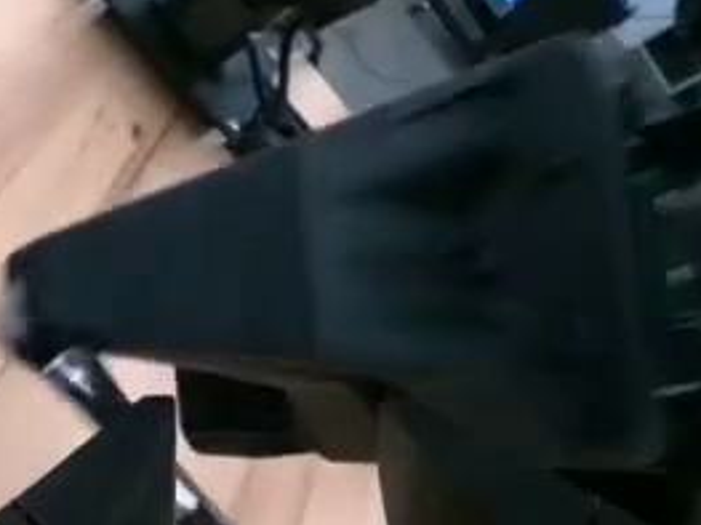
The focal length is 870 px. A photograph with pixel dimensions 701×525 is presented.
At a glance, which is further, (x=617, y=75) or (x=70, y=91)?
(x=70, y=91)

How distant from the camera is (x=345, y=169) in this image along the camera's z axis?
11.7cm

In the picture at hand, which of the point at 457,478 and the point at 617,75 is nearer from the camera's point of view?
the point at 457,478

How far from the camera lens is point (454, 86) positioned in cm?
12.6

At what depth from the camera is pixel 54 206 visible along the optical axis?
40.7 centimetres

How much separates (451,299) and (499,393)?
0.015 metres

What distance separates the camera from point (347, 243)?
11.6 centimetres

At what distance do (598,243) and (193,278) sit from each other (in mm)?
54

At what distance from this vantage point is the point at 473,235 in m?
0.129

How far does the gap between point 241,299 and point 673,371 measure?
0.190ft

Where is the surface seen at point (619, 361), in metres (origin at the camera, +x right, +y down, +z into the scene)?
(0.034, 0.013, 0.119)

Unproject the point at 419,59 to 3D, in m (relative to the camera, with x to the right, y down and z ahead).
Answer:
(0.264, -0.818, 3.618)

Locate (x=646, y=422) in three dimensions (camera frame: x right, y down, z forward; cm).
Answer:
(3.7, 2.1, 11.7)

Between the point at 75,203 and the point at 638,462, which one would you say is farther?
the point at 75,203

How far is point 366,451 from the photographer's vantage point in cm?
14.9

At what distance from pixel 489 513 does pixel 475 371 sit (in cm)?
4.5

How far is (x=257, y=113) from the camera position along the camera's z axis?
55.6 centimetres

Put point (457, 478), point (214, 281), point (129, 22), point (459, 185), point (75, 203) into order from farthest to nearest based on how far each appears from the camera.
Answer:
point (129, 22) → point (75, 203) → point (459, 185) → point (214, 281) → point (457, 478)

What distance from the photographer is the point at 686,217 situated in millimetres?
125

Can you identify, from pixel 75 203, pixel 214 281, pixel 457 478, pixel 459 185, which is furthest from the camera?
pixel 75 203

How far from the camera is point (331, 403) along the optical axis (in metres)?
0.140

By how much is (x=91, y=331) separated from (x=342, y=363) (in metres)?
0.033

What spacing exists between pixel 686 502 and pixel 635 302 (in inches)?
1.62
